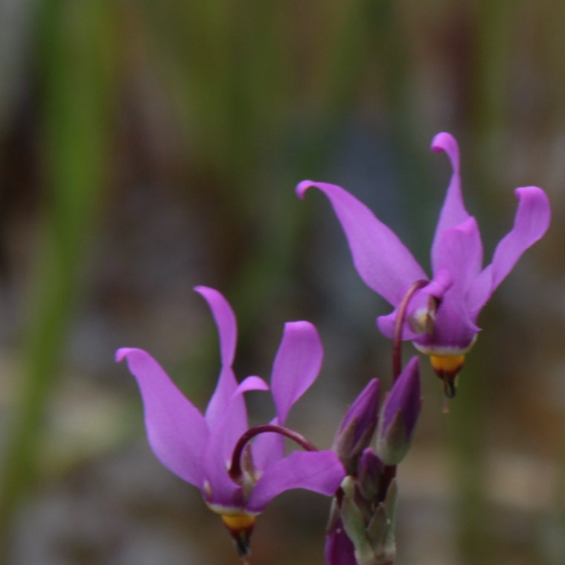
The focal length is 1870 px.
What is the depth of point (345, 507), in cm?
15.0
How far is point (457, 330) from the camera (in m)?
0.153
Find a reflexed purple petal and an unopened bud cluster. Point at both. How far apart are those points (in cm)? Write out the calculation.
Reflexed purple petal: pixel (225, 351), depth ≈ 15.2 cm
Unopened bud cluster: pixel (371, 476), depth ≈ 14.9 cm
Gap in the image plane ≈ 1.6 cm
Depth gap = 15.2 − 14.9 = 0.3 cm
Straight-line distance = √(gap in the image plane² + depth gap²) = √(1.6² + 0.3²) = 1.6 cm
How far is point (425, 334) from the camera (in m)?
0.154
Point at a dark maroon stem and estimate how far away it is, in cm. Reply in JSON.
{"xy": [401, 327], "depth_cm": 14.8}
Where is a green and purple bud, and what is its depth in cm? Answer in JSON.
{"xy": [400, 416], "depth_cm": 14.9}
